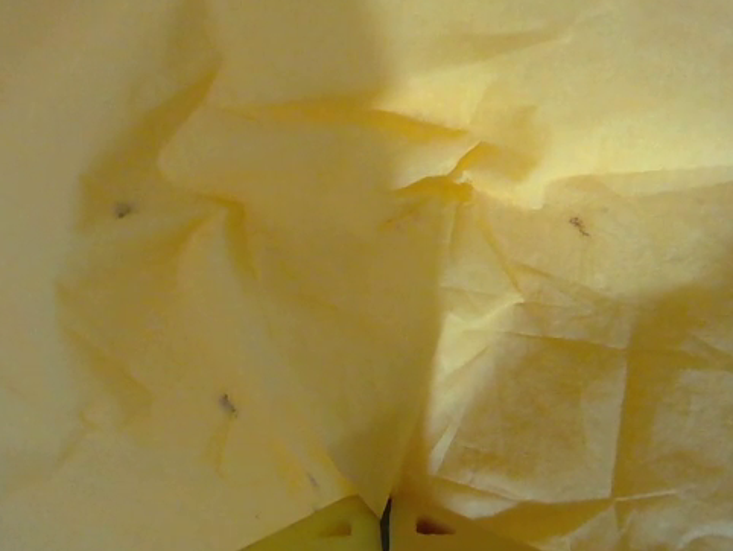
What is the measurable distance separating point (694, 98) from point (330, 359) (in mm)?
76

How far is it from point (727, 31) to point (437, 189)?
52mm

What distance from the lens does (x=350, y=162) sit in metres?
0.105

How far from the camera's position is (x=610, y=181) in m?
0.109

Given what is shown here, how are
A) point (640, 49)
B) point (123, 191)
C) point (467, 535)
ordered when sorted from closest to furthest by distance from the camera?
point (467, 535), point (640, 49), point (123, 191)

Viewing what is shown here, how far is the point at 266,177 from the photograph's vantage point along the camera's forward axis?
0.359ft

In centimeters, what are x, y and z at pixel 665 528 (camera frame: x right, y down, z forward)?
(5.9, 5.0, 11.4)

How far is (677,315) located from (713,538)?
0.046m

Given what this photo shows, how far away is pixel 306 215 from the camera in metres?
0.110

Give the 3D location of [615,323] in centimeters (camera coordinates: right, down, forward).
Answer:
(4.6, 0.9, 11.0)

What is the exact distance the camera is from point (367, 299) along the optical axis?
0.110 meters

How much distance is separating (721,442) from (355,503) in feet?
0.245

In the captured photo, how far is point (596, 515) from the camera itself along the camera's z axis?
11.3 cm

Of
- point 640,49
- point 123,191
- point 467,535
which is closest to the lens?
point 467,535

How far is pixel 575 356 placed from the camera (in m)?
0.111

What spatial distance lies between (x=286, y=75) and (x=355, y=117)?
1.4cm

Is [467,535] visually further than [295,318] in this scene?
No

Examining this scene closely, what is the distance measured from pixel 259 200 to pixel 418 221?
0.030 m

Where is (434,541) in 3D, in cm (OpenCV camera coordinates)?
(0.8, 3.3, 7.2)

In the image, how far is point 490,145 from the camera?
10.5cm

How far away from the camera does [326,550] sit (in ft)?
0.233

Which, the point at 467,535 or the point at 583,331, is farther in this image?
the point at 583,331

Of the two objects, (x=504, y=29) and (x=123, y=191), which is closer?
(x=504, y=29)
